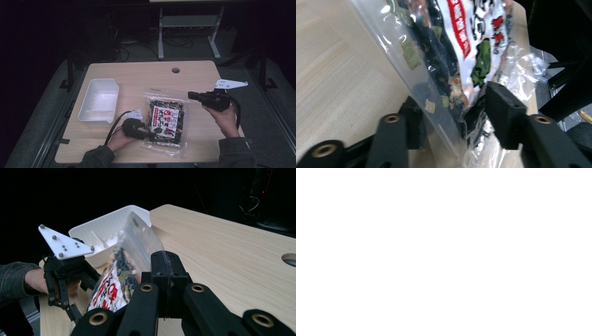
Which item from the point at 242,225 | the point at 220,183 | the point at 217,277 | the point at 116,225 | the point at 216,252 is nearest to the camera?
the point at 217,277

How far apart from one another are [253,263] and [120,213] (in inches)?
17.02

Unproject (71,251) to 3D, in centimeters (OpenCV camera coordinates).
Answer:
(-13.1, 0.0, 26.0)

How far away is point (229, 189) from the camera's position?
1.25 meters

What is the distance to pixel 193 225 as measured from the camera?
0.54 m

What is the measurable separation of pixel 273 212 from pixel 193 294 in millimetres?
1869

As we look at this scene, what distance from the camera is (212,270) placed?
13.81 inches

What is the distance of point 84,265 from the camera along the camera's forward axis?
12.18 inches

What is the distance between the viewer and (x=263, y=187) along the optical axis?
1426 mm

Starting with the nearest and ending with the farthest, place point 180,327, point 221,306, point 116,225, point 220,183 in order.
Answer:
point 221,306 → point 180,327 → point 116,225 → point 220,183

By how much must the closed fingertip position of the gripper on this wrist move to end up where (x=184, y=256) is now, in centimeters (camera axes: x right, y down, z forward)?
(8.9, 0.6, 30.0)

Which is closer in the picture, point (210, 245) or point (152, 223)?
point (210, 245)

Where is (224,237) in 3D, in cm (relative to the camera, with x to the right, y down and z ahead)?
(22.4, -4.1, 44.3)

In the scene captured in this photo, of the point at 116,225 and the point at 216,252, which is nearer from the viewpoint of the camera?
the point at 216,252

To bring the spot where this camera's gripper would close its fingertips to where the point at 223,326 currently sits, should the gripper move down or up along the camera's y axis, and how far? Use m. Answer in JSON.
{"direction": "down", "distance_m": 0.018}

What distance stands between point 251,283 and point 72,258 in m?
0.35

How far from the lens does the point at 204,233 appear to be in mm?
479

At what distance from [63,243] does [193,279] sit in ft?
0.89

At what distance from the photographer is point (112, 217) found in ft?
1.78

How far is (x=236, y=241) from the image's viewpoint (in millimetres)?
416

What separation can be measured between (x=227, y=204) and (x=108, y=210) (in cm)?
102.9

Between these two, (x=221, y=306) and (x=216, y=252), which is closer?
(x=221, y=306)

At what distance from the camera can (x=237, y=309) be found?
26.7 cm

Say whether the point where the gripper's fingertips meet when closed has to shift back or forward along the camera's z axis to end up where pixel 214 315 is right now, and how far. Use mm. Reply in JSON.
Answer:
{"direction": "back", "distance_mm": 59}

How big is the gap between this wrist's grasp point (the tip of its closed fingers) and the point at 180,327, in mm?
201

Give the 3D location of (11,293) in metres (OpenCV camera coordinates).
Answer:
(-0.295, 0.090, 0.326)

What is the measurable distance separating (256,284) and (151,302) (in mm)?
323
